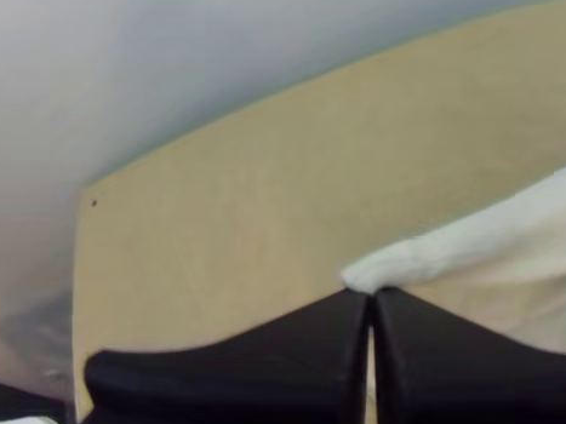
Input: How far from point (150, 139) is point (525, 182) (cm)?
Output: 33.6 centimetres
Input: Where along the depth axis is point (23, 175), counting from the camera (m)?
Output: 0.403 metres
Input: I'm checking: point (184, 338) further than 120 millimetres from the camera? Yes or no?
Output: yes
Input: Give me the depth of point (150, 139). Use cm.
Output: 40.1 centimetres
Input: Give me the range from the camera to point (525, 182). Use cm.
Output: 23.3 centimetres
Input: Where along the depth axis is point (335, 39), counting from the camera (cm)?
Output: 35.0 centimetres
